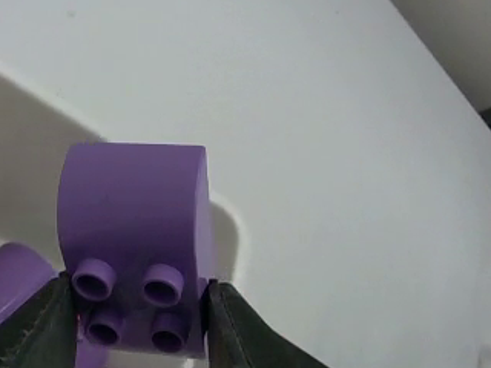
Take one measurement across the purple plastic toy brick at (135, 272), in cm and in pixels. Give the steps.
Real span: about 4.9 cm
Opposite edges: (135, 144), (135, 348)
Span in pixels = 348 - 144 = 204 px
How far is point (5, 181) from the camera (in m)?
0.22
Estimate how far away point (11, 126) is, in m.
0.19
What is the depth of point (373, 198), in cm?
45.3
